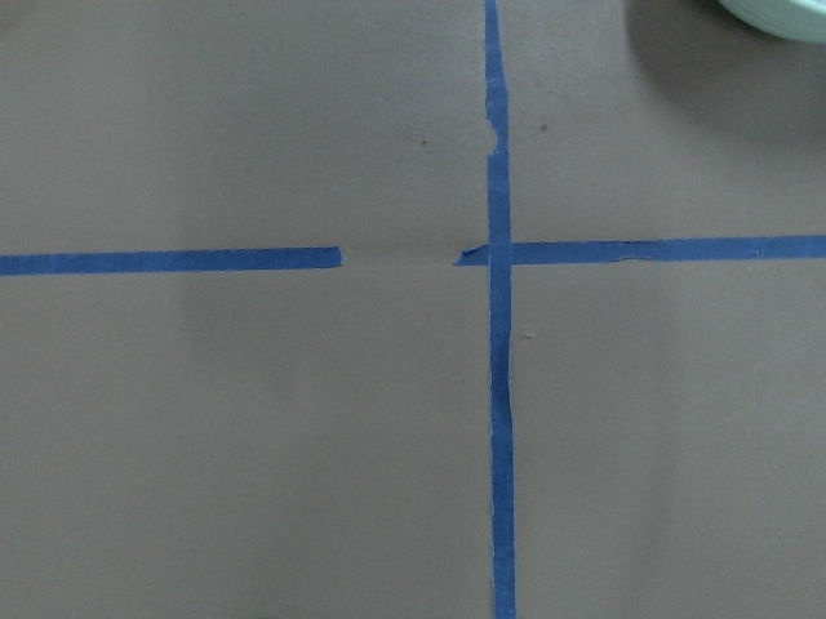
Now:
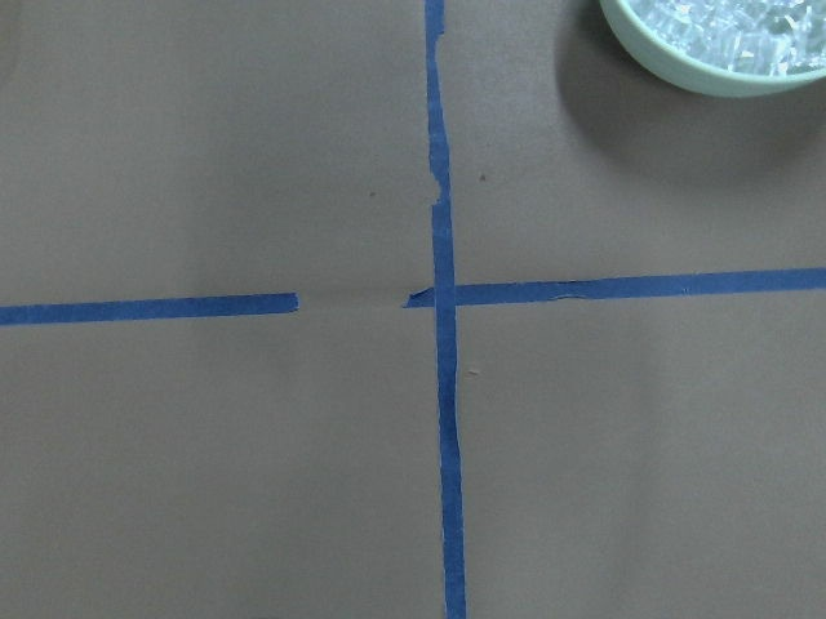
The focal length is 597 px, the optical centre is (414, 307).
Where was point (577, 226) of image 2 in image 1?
[645, 182]
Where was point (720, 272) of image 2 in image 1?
[798, 235]
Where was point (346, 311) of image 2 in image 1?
[393, 268]
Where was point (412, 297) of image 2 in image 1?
[464, 254]
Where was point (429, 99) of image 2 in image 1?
[487, 41]
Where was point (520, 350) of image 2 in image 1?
[580, 313]
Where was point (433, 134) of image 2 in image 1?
[490, 80]
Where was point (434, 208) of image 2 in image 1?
[490, 159]
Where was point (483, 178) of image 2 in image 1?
[544, 128]
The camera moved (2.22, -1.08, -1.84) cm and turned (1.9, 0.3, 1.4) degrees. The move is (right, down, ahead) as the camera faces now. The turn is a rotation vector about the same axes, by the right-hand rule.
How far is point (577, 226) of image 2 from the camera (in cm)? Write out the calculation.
Match in image 1: (645, 182)
Lens distortion: small
Without the rotation = (645, 182) rotated by (-1.9, -0.3, -1.4) degrees = (637, 197)
Shift in x = 637 − 577 = 60 px
Pixels from centre = 637 − 414 = 223 px
Depth = (focal length × move right − pixels from centre × move ahead) ÷ shift = (597 × 2.22 − 223 × (-1.84)) ÷ 60 = (1325.34 − (-410.32)) ÷ 60 = 1735.66 ÷ 60 = 28.9 cm
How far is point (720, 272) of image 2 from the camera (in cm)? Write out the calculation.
Match in image 1: (798, 235)
Lens distortion: small
Without the rotation = (798, 235) rotated by (-1.9, -0.3, -1.4) degrees = (791, 246)
Shift in x = 791 − 720 = 71 px
Pixels from centre = 791 − 414 = 377 px
Depth = (focal length × move right − pixels from centre × move ahead) ÷ shift = (597 × 2.22 − 377 × (-1.84)) ÷ 71 = (1325.34 − (-693.68)) ÷ 71 = 2019.02 ÷ 71 = 28.4 cm
